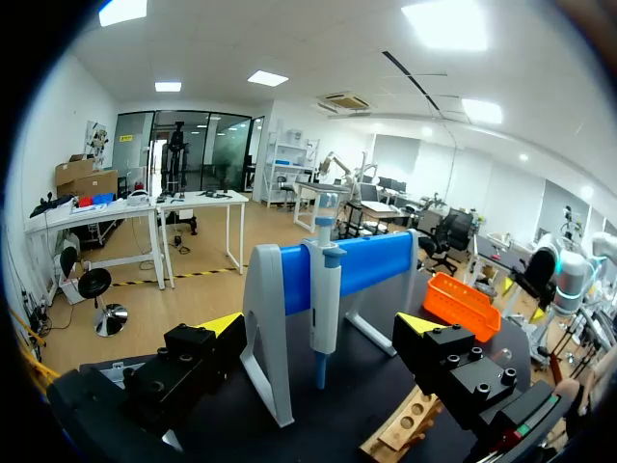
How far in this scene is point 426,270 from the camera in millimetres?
2661

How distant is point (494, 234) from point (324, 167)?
326.5cm

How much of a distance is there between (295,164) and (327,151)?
1.13 meters

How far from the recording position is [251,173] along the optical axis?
5466mm

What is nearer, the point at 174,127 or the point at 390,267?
the point at 390,267

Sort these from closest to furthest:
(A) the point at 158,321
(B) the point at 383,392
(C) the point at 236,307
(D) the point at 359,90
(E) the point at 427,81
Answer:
(B) the point at 383,392, (A) the point at 158,321, (C) the point at 236,307, (E) the point at 427,81, (D) the point at 359,90

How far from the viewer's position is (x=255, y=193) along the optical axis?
15.867 feet

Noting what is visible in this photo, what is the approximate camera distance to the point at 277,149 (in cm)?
405.3

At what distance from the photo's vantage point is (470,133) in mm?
2718

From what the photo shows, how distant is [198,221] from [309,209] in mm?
2460

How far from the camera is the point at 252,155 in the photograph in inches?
210.59

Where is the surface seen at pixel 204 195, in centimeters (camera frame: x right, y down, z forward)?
(-101.2, -41.2, 158.6)

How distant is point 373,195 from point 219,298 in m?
2.08

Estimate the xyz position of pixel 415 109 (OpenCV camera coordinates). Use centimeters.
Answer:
(181.7, -250.3, 297.0)

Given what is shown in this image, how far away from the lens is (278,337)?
186mm

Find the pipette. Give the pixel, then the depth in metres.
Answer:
(322, 290), 0.191 metres

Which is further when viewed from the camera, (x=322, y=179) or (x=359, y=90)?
(x=322, y=179)

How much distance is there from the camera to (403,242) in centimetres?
32.6
